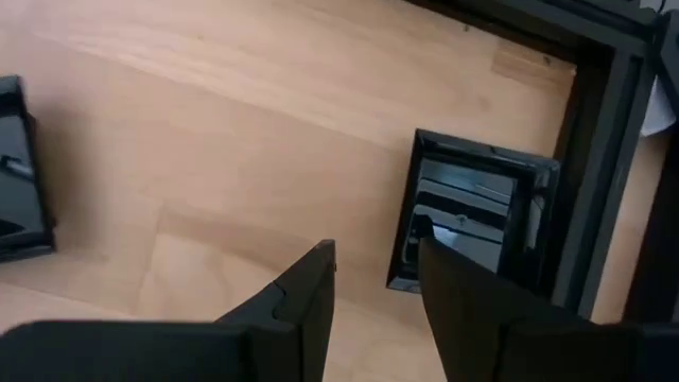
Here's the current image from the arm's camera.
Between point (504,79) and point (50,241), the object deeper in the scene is point (504,79).
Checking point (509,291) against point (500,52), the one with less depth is point (509,291).
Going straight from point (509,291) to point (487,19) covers 5.0 inches.
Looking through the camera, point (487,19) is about 5.8 inches away.
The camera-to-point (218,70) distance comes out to 5.6 inches.
